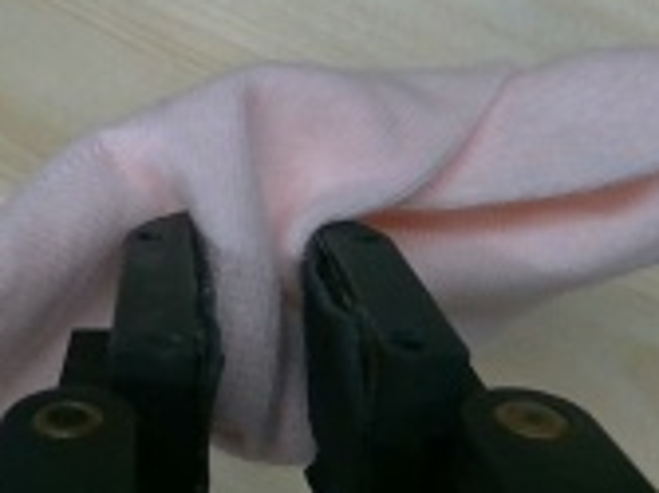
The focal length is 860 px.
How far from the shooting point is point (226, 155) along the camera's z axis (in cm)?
10.8

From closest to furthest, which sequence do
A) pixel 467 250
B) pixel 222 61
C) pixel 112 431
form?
pixel 112 431 → pixel 467 250 → pixel 222 61

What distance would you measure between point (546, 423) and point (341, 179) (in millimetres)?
49

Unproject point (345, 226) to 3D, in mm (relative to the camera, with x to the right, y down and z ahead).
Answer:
(2, -3, 110)

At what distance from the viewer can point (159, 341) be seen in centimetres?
7.6

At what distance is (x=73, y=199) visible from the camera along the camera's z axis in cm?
11.0

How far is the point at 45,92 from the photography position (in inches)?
6.70

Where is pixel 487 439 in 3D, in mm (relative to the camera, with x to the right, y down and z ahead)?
(12, 15, 71)

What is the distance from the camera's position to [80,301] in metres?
0.120

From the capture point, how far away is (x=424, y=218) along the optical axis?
128 mm

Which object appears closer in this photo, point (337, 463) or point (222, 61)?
point (337, 463)

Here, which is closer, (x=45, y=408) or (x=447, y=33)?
(x=45, y=408)

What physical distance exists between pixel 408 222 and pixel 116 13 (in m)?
0.084

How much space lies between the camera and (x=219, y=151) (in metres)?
0.108

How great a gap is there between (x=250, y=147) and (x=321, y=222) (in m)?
0.014

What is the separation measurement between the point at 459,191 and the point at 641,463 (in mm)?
88

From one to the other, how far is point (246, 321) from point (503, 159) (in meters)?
0.042

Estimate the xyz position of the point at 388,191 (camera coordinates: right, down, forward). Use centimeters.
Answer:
(0.7, -0.7, 11.5)

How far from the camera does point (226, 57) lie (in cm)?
17.5

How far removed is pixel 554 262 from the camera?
0.129 meters

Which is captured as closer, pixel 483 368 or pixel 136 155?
pixel 136 155

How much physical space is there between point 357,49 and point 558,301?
6.4 centimetres

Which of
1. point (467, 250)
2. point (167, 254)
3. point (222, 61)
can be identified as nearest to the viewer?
point (167, 254)
